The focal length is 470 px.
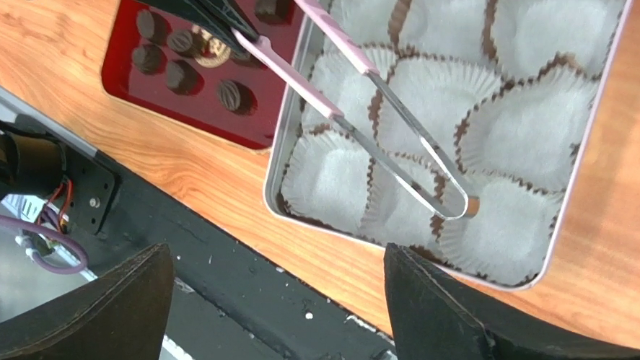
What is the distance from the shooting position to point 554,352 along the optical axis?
0.062 meters

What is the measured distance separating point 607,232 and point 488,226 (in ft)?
0.224

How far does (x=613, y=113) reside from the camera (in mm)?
295

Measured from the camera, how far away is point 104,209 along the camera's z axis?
46.2 centimetres

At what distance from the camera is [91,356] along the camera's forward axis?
0.269ft

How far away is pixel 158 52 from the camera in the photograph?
0.453 metres

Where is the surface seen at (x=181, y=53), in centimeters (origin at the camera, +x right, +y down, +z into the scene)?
(-13.1, -11.9, 43.3)

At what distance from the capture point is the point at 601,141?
297 mm

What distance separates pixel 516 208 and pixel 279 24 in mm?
235

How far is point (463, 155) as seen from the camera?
0.306 metres

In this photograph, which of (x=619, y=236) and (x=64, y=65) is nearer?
(x=619, y=236)

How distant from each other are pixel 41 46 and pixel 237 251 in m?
0.379

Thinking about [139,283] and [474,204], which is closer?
[139,283]

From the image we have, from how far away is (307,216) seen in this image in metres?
0.335

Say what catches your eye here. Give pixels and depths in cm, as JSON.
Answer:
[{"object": "black rail", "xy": [276, 282], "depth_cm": 37.9}]

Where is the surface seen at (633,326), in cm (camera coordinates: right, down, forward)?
(18.0, 8.5, 28.1)

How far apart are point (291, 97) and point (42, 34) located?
0.395 m

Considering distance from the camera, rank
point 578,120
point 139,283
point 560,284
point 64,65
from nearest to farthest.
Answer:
point 139,283
point 578,120
point 560,284
point 64,65
